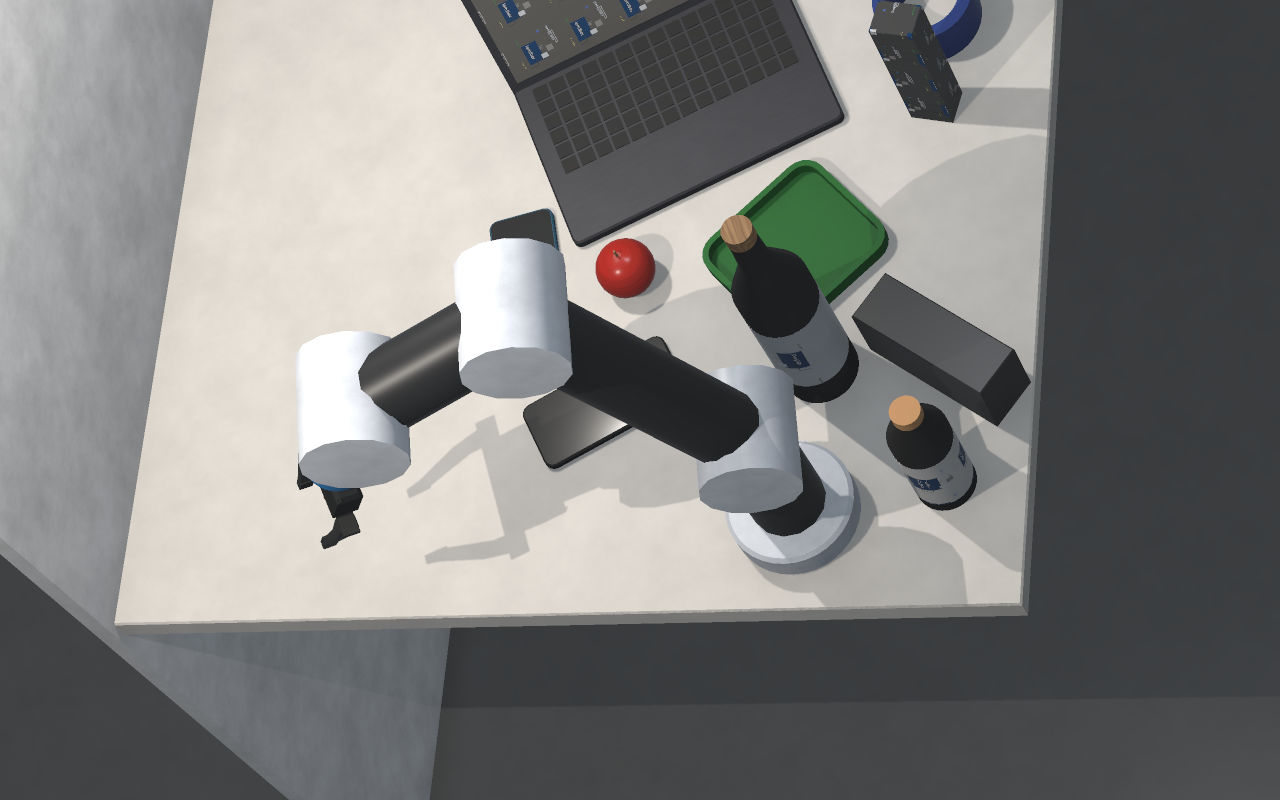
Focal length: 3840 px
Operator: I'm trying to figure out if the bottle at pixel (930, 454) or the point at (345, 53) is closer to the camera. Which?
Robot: The nearer one is the bottle at pixel (930, 454).
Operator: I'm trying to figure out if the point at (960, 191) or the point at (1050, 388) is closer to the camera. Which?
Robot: The nearer one is the point at (960, 191).
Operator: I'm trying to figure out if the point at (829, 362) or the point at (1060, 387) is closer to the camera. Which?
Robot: The nearer one is the point at (829, 362).
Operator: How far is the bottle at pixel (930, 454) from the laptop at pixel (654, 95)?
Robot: Somewhere around 1.9 feet.
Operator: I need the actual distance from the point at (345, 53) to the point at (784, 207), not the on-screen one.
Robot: My estimate is 1.8 feet.
